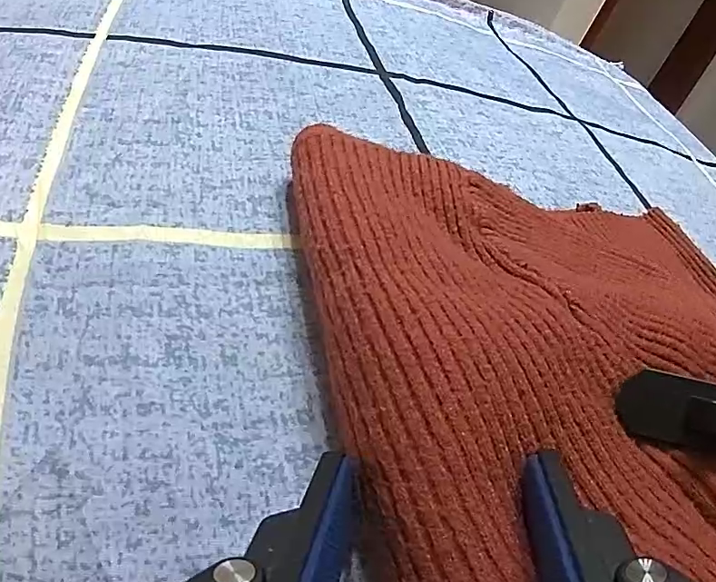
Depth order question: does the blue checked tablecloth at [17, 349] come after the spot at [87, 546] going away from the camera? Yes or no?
yes
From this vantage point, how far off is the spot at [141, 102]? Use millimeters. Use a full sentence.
In camera coordinates, the spot at [141, 102] has a depth of 227 mm.
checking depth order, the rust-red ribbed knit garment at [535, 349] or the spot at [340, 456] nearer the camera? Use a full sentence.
Of the rust-red ribbed knit garment at [535, 349] and the spot at [340, 456], the one in front from the camera's view is the spot at [340, 456].
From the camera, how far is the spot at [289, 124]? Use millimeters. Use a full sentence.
The distance from the camera to the spot at [289, 124] is 247 mm.
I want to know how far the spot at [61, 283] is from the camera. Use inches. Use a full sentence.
The spot at [61, 283] has a depth from the camera of 6.0 in.
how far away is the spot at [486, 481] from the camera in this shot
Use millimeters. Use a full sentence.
The distance from the camera to the spot at [486, 481] is 117 mm.
